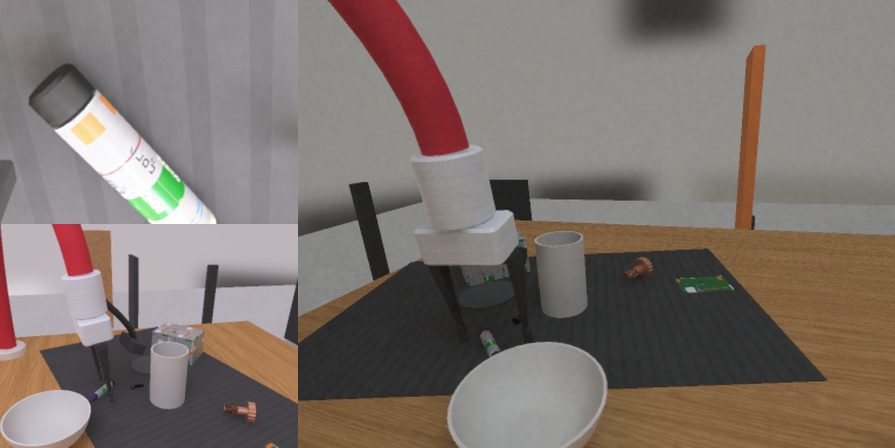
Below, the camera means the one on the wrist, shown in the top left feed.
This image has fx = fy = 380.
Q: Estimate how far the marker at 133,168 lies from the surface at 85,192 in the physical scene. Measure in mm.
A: ~27 millimeters
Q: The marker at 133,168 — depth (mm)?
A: ~94 millimeters
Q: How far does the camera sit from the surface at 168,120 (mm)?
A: ~105 millimeters
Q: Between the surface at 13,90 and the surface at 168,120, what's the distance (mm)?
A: ~42 millimeters
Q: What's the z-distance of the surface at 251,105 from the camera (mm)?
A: ~104 millimeters
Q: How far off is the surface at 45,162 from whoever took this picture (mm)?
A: ~109 millimeters
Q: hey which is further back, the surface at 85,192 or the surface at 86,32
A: the surface at 85,192
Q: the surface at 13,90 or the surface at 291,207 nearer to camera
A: the surface at 13,90
